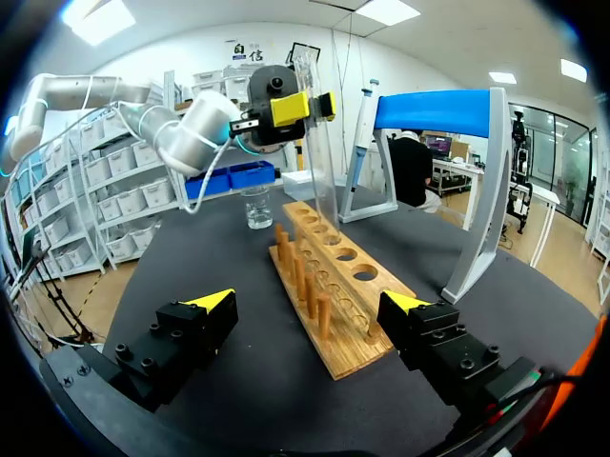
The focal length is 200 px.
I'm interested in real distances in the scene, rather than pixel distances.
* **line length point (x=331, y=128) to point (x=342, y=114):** 0.9ft
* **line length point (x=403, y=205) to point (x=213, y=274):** 1.6ft
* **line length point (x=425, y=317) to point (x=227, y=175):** 5.9ft
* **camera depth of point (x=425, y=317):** 0.2ft
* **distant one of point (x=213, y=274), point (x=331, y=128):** point (x=331, y=128)
